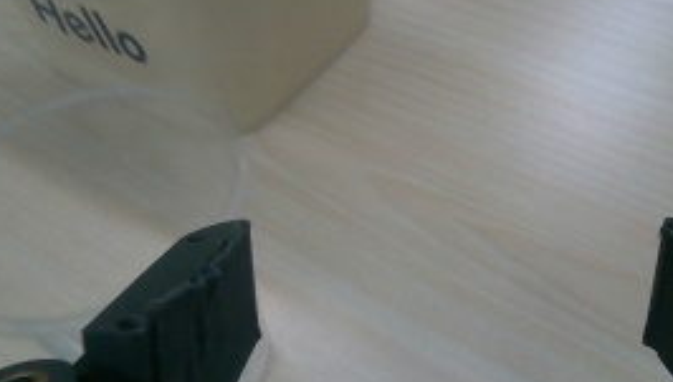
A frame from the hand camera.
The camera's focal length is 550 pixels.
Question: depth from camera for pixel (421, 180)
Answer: 24.8 cm

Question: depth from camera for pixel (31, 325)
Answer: 21.7 cm

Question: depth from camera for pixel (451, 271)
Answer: 21.6 cm

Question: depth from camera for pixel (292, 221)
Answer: 23.9 cm

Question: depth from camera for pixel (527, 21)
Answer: 32.3 cm

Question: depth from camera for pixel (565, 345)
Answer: 19.2 cm

